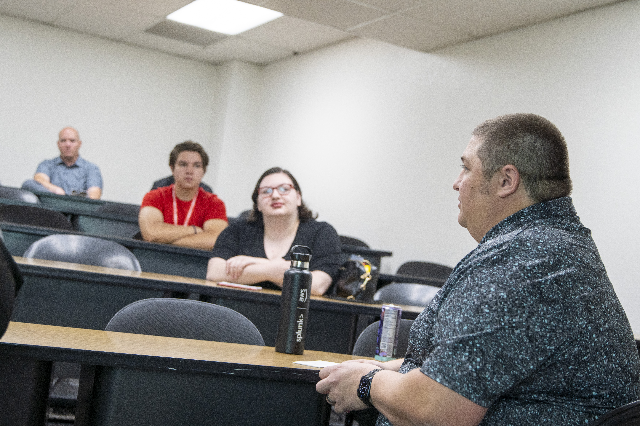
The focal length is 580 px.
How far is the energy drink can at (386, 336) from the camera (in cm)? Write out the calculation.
Edges: (392, 304), (384, 361)
Actual span: about 15.6 cm
Apparent span = sqrt((392 - 384)^2 + (361 - 304)^2) = 58 px
Distance from the camera = focal length * actual span / apparent span = 580 * 15.6 / 58 = 156.0 cm
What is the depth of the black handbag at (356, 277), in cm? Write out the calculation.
Edges: (360, 255), (349, 299)
Actual span: about 19.4 cm
Apparent span = sqrt((360 - 349)^2 + (299 - 255)^2) = 45 px
Distance from the camera = focal length * actual span / apparent span = 580 * 19.4 / 45 = 250.0 cm
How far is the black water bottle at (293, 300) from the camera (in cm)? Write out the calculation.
Edges: (302, 245), (289, 353)
Actual span: about 28.1 cm
Apparent span = sqrt((302 - 289)^2 + (353 - 245)^2) = 109 px
Distance from the camera = focal length * actual span / apparent span = 580 * 28.1 / 109 = 149.5 cm
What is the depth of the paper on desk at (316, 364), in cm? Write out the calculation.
Edges: (293, 363), (339, 363)
Actual span: about 11.0 cm
Apparent span = 339 - 293 = 46 px
Distance from the camera = focal length * actual span / apparent span = 580 * 11.0 / 46 = 138.7 cm
